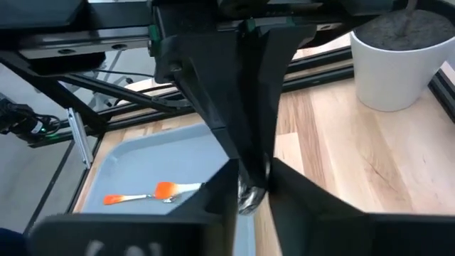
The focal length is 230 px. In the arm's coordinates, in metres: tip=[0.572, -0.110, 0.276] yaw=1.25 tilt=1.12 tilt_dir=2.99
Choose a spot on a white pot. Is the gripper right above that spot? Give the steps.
White pot: pixel (398, 65)
Where the gripper would land: (255, 174)
Gap right in the picture ≈ 0.186 m
Gap up in the picture ≈ 0.220 m
Picture right, in the arm's axes = (cos(yaw), sin(yaw)) = (cos(1.25), sin(1.25)) = (0.315, 0.949)
Picture up, in the arm's axes = (-sin(yaw), cos(yaw)) = (-0.949, 0.315)
Move = gap right × picture right + gap up × picture up = 0.186 × (0.315, 0.949) + 0.220 × (-0.949, 0.315) = (-0.150, 0.246) m
New position = tip + move = (0.572, -0.110) + (-0.150, 0.246) = (0.422, 0.136) m
Distance to move = √((-0.150)² + 0.246²) = 0.288 m
Lined up (within 0.02 m)? 0.288 ≥ 0.02, so no
